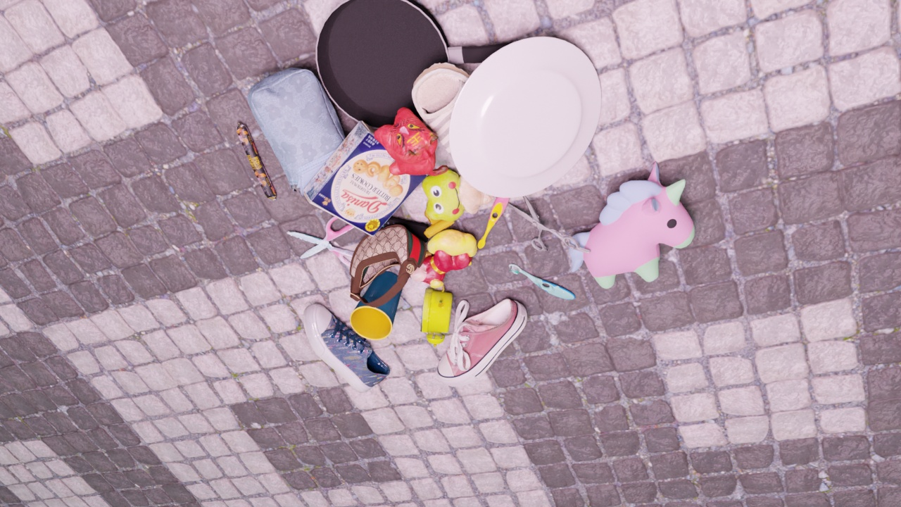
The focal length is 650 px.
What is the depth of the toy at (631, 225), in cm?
101.9
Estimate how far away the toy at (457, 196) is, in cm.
106.9
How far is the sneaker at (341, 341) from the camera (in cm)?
130.3
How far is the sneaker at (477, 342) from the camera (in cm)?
121.7
